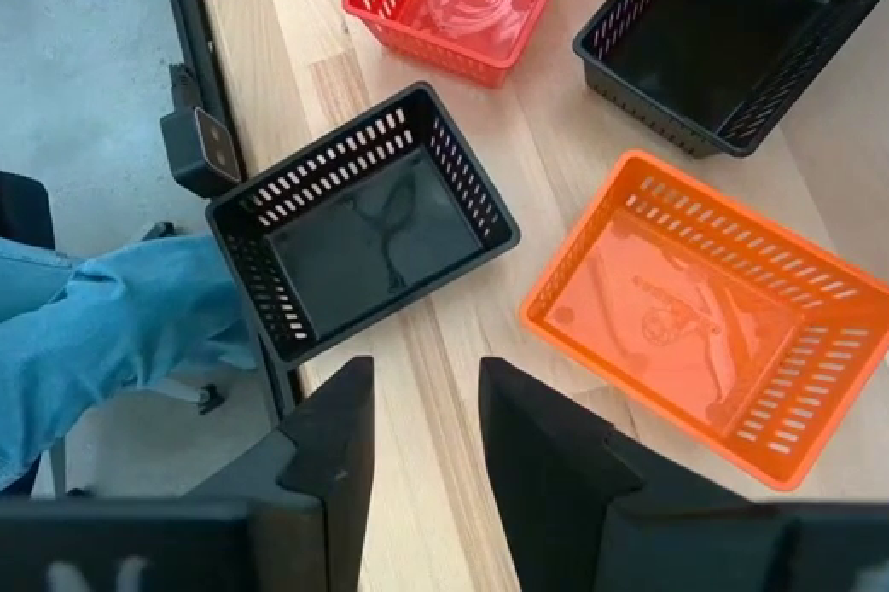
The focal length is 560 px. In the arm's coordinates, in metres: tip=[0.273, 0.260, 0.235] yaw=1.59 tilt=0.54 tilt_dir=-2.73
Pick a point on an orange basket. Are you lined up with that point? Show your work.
Orange basket: at (720, 318)
Where the gripper would land: (487, 368)
Offset right in the image ≈ 0.140 m
Offset up in the image ≈ 0.030 m
Image right, in the arm's axes = (cos(yaw), sin(yaw)) = (cos(1.59), sin(1.59)) = (-0.019, 1.000)
Image up, in the arm's axes = (-sin(yaw), cos(yaw)) = (-1.000, -0.019)
Move = offset right · image right + offset up · image up = 0.140 · (-0.019, 1.000) + 0.030 · (-1.000, -0.019) = (-0.033, 0.139) m
Target = tip + move = (0.273, 0.260) + (-0.033, 0.139) = (0.240, 0.399) m
Length of the move = √((-0.033)² + 0.139²) = 0.143 m
Lined up (within 0.02 m)? 0.143 ≥ 0.02, so no
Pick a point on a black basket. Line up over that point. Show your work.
Black basket: at (376, 215)
Where the gripper would land: (487, 368)
Offset right in the image ≈ -0.072 m
Offset up in the image ≈ 0.101 m
Image right, in the arm's axes = (cos(yaw), sin(yaw)) = (cos(1.59), sin(1.59)) = (-0.019, 1.000)
Image up, in the arm's axes = (-sin(yaw), cos(yaw)) = (-1.000, -0.019)
Move = offset right · image right + offset up · image up = -0.072 · (-0.019, 1.000) + 0.101 · (-1.000, -0.019) = (-0.100, -0.074) m
Target = tip + move = (0.273, 0.260) + (-0.100, -0.074) = (0.173, 0.186) m
Length of the move = √((-0.100)² + (-0.074)²) = 0.124 m
Lined up before the move (within 0.02 m)? 0.124 ≥ 0.02, so no
